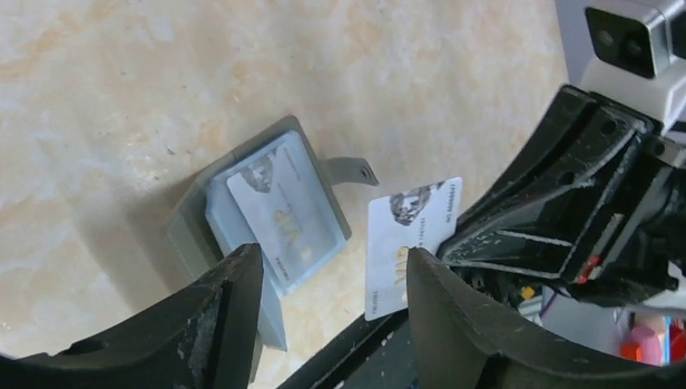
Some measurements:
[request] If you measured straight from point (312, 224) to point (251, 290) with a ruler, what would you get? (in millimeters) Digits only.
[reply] 214
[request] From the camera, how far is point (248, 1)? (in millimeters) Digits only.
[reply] 320
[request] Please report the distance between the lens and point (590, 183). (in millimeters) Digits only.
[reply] 260
